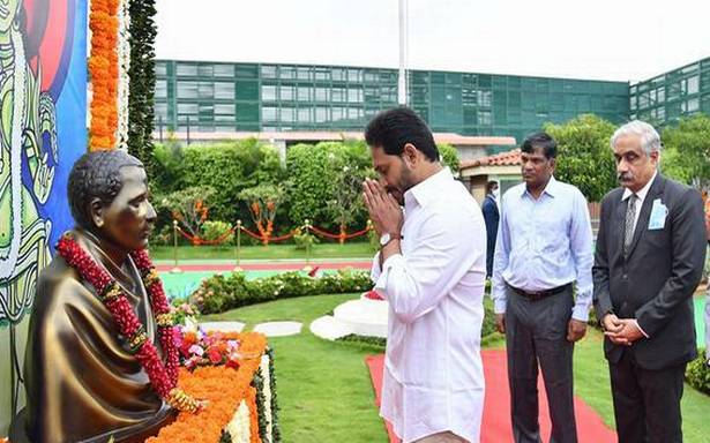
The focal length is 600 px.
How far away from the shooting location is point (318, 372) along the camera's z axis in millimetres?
5789

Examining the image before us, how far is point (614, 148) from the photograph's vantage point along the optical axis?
2.91 m

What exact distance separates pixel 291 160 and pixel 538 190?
17.7 meters

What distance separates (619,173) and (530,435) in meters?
1.61

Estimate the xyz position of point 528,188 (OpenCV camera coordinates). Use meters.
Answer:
(1.04, -0.20, 3.61)

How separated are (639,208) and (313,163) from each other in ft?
58.5

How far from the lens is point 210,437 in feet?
7.05

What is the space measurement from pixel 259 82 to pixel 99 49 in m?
30.8

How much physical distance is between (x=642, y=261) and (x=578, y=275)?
62 cm

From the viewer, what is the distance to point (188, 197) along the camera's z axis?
1862 centimetres

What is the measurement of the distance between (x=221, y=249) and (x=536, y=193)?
15183 mm

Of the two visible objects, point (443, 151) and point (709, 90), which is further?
point (709, 90)

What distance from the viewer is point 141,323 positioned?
2162 millimetres

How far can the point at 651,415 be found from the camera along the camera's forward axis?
2863 millimetres

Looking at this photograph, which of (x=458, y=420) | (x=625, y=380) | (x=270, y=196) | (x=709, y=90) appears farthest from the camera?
(x=709, y=90)

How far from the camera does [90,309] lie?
76.7 inches

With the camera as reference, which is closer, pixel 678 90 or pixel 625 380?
pixel 625 380

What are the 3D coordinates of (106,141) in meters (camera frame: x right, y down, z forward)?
(-1.53, -0.49, 3.71)

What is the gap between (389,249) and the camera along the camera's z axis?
6.31ft

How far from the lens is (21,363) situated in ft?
8.80

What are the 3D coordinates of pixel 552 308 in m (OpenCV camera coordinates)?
(1.11, 0.49, 3.39)

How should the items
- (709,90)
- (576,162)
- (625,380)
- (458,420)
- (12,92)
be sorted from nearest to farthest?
(458,420) → (12,92) → (625,380) → (576,162) → (709,90)

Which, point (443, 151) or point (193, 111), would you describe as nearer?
point (443, 151)
